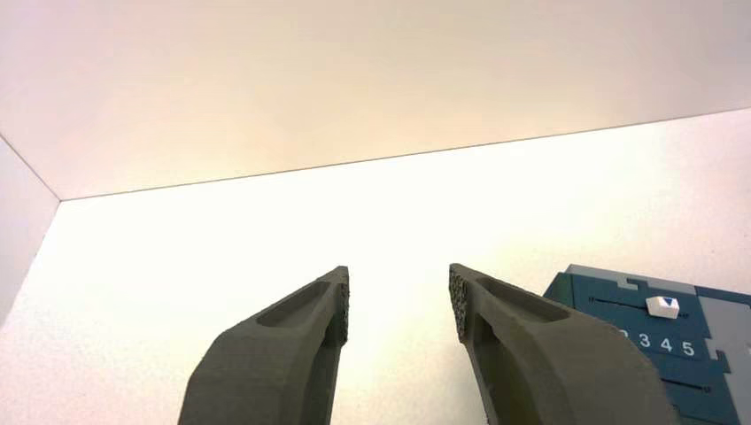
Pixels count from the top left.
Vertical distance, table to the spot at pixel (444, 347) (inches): 0
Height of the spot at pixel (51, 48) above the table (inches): 8
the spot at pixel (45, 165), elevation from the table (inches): 2
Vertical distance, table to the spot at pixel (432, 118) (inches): 2
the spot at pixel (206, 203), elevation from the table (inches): 0
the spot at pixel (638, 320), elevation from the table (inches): 3
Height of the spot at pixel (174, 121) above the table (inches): 4
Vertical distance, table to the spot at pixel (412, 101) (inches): 3
